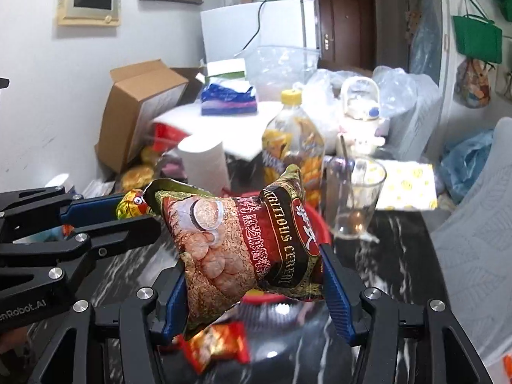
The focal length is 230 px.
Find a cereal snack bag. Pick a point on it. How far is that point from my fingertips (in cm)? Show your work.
Where the fingertips would meet: at (261, 250), depth ~ 12.9 cm
Cereal snack bag: at (241, 241), depth ~ 8.9 cm
Forward = object depth - fingertip depth = 8.9 - 12.9 = -4.0 cm
Right of the fingertips ~ -0.8 cm
Down from the fingertips ~ -1.5 cm
Total distance = sqrt(forward**2 + right**2 + down**2) = sqrt((-4.0)**2 + (-0.8)**2 + (-1.5)**2) = 4.3 cm
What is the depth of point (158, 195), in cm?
10.5
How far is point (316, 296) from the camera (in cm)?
10.1
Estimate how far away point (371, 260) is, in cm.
30.2
